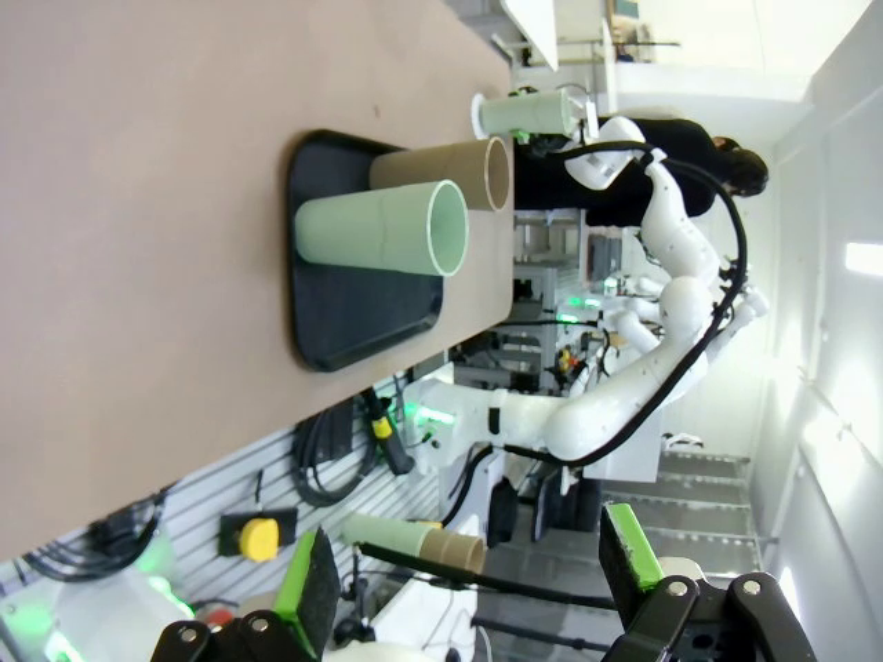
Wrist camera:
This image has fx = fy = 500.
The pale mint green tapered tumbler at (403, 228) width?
My estimate is 7.2 cm.
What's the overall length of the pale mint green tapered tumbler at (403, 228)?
I'd guess 17.1 cm.
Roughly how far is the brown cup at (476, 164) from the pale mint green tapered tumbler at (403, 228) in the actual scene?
Estimated: 16.4 cm.
